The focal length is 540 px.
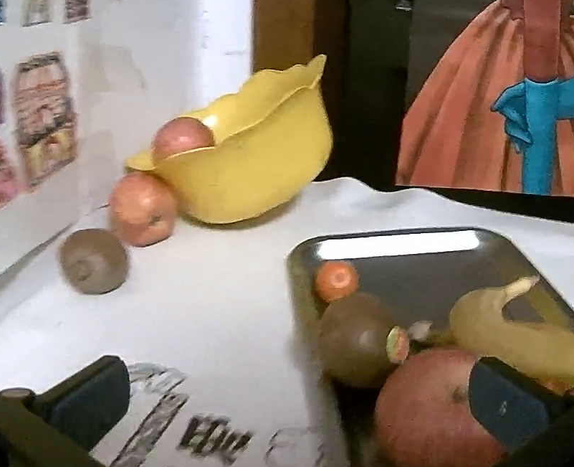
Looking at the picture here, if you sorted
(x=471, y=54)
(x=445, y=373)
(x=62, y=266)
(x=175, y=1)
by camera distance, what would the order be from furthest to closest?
(x=471, y=54) → (x=175, y=1) → (x=62, y=266) → (x=445, y=373)

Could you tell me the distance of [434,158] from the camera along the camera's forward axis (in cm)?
90.7

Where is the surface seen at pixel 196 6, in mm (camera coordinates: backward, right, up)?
(-623, -115, 286)

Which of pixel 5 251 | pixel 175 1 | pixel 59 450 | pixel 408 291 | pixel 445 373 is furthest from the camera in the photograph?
pixel 175 1

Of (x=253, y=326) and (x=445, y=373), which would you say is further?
(x=253, y=326)

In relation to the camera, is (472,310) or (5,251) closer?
(472,310)

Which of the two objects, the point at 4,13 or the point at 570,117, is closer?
the point at 4,13

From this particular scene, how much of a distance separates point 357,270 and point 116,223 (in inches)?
8.77

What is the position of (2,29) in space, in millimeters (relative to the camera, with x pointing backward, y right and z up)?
(-327, -208, 148)

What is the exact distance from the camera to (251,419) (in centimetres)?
29.2

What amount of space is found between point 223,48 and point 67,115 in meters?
0.295

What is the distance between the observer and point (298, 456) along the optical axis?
0.872 feet

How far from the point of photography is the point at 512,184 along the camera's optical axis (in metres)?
0.923

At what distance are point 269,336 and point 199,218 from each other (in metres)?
0.186

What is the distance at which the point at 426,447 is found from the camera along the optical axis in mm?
227

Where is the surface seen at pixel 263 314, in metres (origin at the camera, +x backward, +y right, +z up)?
(-0.396, -0.018, -0.061)

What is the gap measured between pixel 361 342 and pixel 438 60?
0.682 meters

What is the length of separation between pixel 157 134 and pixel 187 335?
0.800 feet

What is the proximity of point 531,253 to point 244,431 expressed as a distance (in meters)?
0.360

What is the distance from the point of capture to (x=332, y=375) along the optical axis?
0.302m

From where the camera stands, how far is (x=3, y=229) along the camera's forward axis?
35.5cm

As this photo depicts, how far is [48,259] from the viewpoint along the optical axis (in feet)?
1.385

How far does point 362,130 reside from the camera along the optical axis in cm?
89.1
